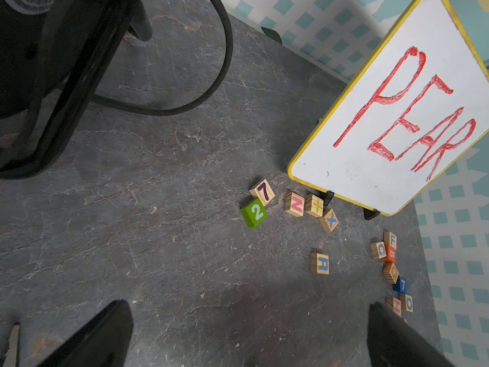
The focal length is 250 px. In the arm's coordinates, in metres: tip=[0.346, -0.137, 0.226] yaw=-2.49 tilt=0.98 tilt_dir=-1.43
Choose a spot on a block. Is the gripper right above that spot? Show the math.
Block: at (255, 214)
Where the gripper would land: (125, 287)
Gap right in the image ≈ 0.155 m
Gap up in the image ≈ 0.086 m
Image right, in the arm's axes = (cos(yaw), sin(yaw)) = (cos(-2.49), sin(-2.49)) = (-0.795, -0.606)
Image up, in the arm's axes = (-sin(yaw), cos(yaw)) = (0.606, -0.795)
Move = gap right × image right + gap up × image up = 0.155 × (-0.795, -0.606) + 0.086 × (0.606, -0.795) = (-0.071, -0.162) m
Target = tip + move = (0.346, -0.137) + (-0.071, -0.162) = (0.275, -0.299) m
Length of the move = √((-0.071)² + (-0.162)²) = 0.177 m
Lined up (within 0.02 m)? 0.177 ≥ 0.02, so no
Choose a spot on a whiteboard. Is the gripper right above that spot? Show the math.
Whiteboard: at (422, 101)
Where the gripper would land: (125, 287)
Gap right in the image ≈ 0.343 m
Gap up in the image ≈ 0.240 m
Image right, in the arm's axes = (cos(yaw), sin(yaw)) = (cos(-2.49), sin(-2.49)) = (-0.795, -0.606)
Image up, in the arm's axes = (-sin(yaw), cos(yaw)) = (0.606, -0.795)
Move = gap right × image right + gap up × image up = 0.343 × (-0.795, -0.606) + 0.240 × (0.606, -0.795) = (-0.127, -0.399) m
Target = tip + move = (0.346, -0.137) + (-0.127, -0.399) = (0.219, -0.536) m
Length of the move = √((-0.127)² + (-0.399)²) = 0.419 m
Lined up (within 0.02 m)? 0.419 ≥ 0.02, so no
